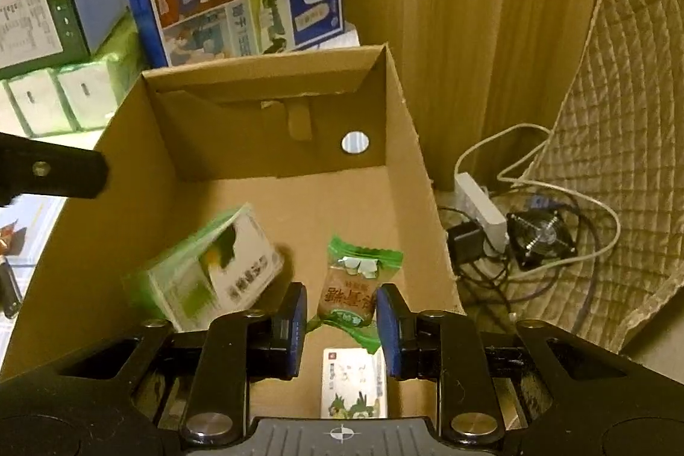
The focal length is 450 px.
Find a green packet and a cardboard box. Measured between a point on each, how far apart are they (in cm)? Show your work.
Green packet: at (357, 270), depth ≈ 15.1 cm
Cardboard box: at (203, 140), depth ≈ 39.8 cm
Gap across the image ≈ 15.0 cm
Depth gap = 39.8 − 15.1 = 24.7 cm
Total distance = √(gap across the image² + depth gap²) = √(15.0² + 24.7²) = 28.9 cm
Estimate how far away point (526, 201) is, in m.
0.808
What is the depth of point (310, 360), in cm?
29.5
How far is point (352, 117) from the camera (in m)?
0.392
